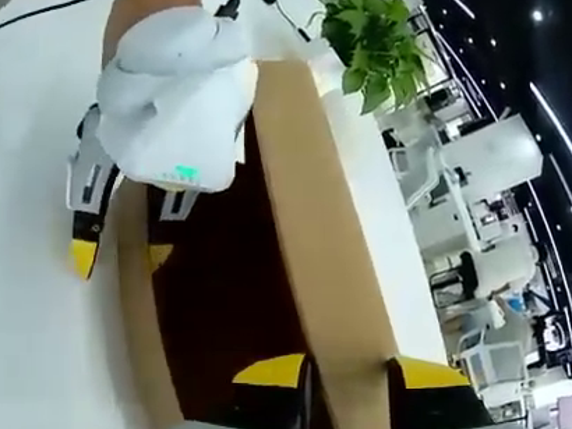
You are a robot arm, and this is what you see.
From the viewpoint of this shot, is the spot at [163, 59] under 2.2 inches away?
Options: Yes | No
No
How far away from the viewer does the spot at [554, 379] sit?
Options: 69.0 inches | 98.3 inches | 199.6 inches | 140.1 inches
69.0 inches
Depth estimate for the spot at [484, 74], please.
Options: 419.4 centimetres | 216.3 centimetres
419.4 centimetres
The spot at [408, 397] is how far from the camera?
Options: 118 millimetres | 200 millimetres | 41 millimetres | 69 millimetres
69 millimetres
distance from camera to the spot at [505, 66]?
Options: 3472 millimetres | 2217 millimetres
3472 millimetres
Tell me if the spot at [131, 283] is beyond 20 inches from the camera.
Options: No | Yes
No
